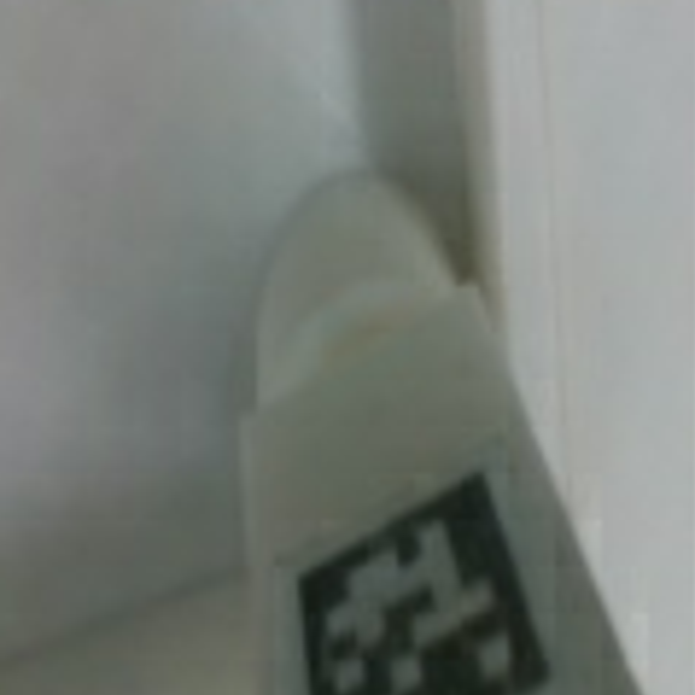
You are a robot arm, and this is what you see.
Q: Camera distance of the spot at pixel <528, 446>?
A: 9.4 cm.
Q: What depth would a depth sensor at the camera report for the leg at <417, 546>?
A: 9.1 cm.
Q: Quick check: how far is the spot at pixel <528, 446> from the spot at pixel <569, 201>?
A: 3.1 cm.
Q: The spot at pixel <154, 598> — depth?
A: 15.5 cm.
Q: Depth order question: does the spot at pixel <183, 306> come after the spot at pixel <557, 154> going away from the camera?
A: Yes.
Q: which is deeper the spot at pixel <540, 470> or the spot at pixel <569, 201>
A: The spot at pixel <569, 201>.
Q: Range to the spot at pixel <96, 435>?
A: 14.7 cm.
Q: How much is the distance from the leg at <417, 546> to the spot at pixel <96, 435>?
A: 7.4 cm.
